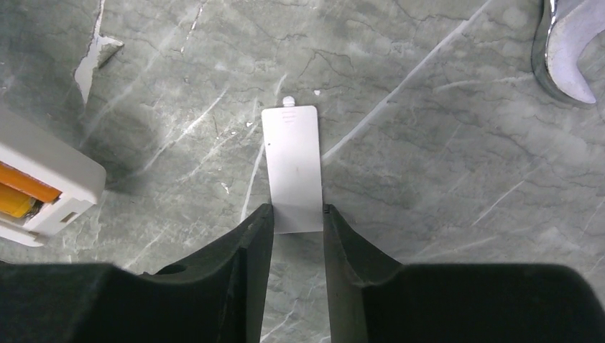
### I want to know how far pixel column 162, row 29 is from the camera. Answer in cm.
12.6 centimeters

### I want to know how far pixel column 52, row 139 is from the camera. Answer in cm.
11.1 centimeters

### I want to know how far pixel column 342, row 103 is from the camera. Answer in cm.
13.4 centimeters

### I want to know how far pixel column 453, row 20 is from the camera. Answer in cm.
12.1 centimeters

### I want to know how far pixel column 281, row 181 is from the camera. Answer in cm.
14.6 centimeters

